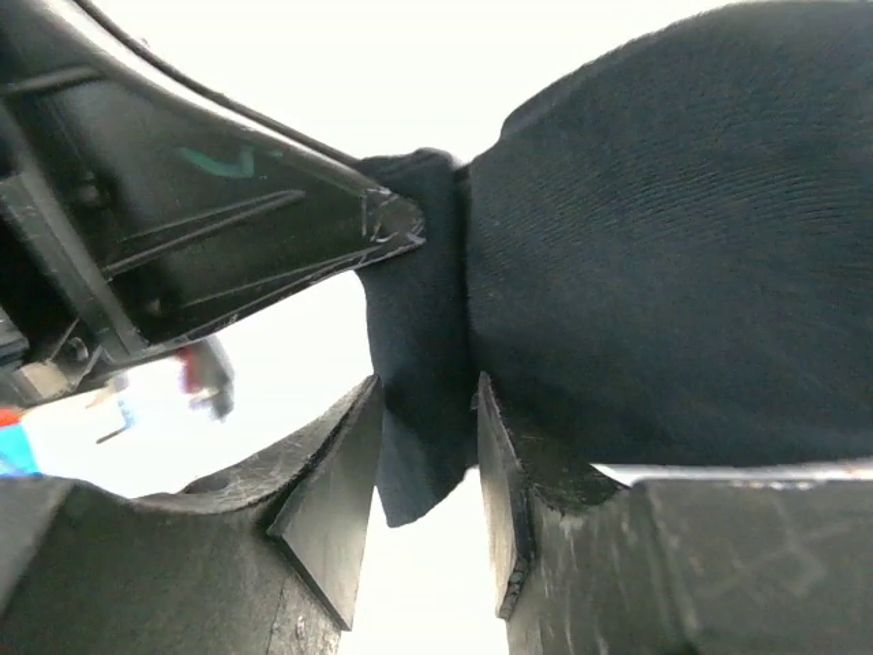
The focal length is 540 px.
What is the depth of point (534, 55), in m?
0.13
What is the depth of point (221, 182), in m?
0.13
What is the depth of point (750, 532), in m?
0.03
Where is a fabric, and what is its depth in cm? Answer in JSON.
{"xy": [662, 246], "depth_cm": 10.6}
